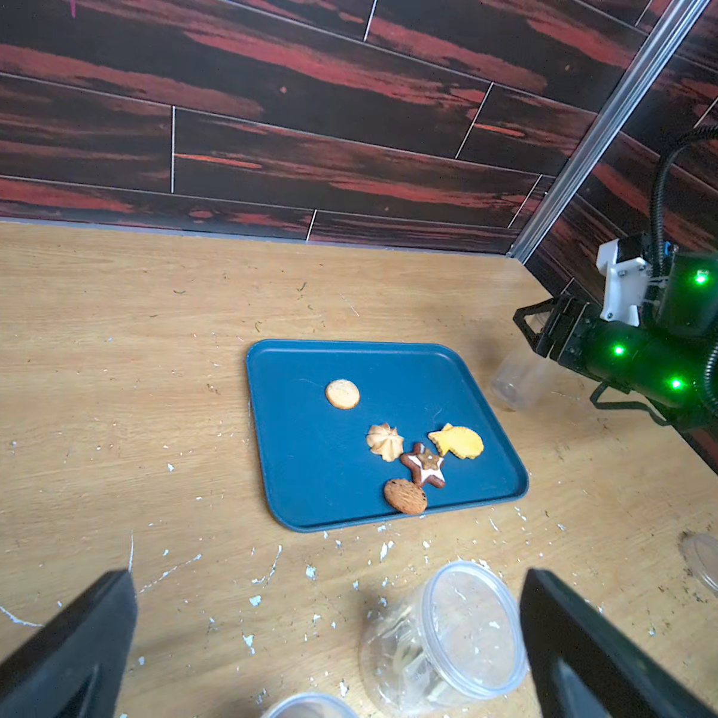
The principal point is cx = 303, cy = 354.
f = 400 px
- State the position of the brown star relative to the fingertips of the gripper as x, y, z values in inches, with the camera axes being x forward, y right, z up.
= (12.9, 4.3, -1.9)
